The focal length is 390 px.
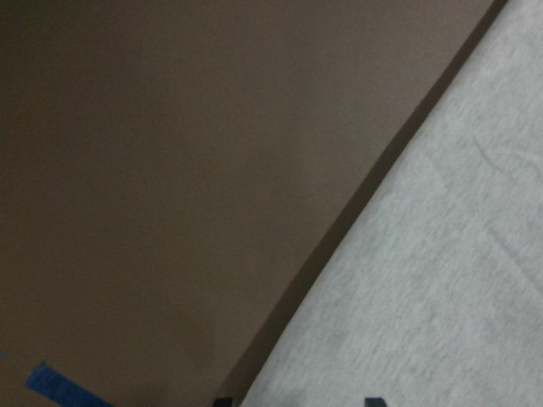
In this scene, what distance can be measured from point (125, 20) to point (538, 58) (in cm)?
20.9

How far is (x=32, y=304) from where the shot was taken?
14.9 cm

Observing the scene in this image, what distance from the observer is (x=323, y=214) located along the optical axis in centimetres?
18.2

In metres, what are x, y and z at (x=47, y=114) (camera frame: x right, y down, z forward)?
(-0.084, -0.034, 0.147)

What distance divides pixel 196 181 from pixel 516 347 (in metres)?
0.196

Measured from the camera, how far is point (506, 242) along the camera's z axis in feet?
0.694

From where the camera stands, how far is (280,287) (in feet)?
0.582

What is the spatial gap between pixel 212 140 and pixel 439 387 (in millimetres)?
168

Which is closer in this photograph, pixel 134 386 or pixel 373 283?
pixel 134 386

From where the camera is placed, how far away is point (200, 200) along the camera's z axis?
0.165 m

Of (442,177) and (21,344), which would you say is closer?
(21,344)

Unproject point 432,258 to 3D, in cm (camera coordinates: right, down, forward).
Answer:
(8.1, 2.6, 19.8)

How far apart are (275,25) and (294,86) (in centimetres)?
2.7

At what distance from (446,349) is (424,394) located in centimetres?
2.5

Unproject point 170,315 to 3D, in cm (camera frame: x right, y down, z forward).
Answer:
(-4.2, 4.5, 16.4)

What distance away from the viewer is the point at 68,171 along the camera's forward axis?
15.0 cm

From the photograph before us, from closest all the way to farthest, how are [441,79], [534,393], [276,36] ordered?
[276,36], [441,79], [534,393]

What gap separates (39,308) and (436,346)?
0.183 meters

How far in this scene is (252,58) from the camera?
16.7 cm

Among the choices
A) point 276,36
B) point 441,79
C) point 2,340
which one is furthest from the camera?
point 441,79

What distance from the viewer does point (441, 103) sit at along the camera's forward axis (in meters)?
0.195

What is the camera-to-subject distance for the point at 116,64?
152mm
